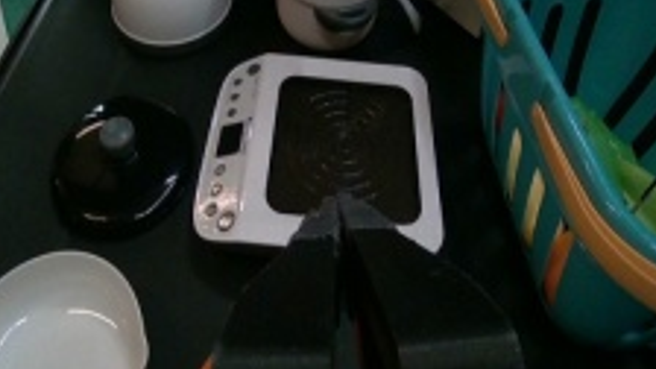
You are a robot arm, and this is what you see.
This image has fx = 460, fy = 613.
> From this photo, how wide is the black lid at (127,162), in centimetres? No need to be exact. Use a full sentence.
In reality, the black lid at (127,162) is 10 centimetres wide.
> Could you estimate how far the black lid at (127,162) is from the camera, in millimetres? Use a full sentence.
The camera is separated from the black lid at (127,162) by 352 millimetres.
